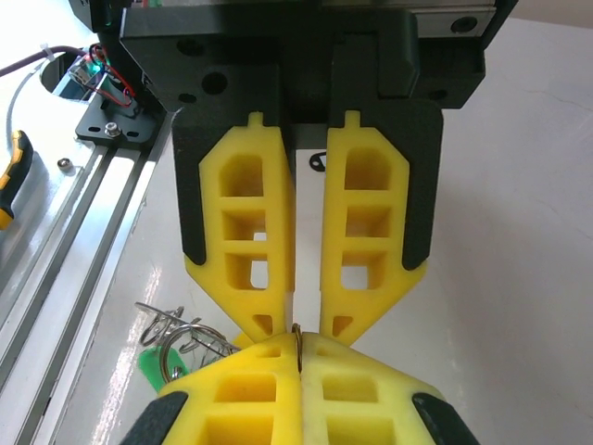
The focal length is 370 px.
The approach depth from the fingertips to the green tag @ [149, 366] is about 80 mm.
Centering the claw on the green tag @ [149, 366] means moving it 86 mm left and 96 mm down.
